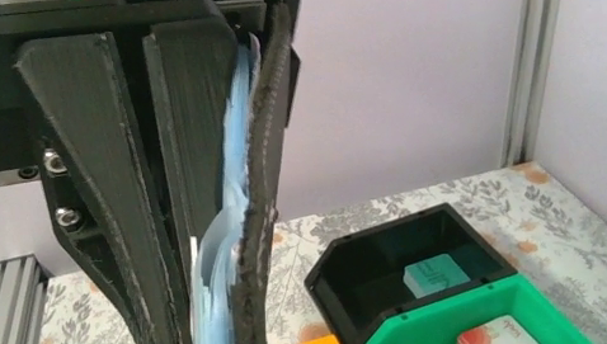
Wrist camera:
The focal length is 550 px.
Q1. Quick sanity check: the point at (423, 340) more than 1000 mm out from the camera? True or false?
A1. false

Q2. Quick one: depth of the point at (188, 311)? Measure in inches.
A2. 4.0 in

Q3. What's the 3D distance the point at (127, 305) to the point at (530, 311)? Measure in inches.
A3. 19.7 in

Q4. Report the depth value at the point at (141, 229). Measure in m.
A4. 0.102 m

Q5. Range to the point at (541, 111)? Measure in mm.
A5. 798 mm

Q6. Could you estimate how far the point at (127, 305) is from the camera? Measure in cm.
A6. 12.1 cm

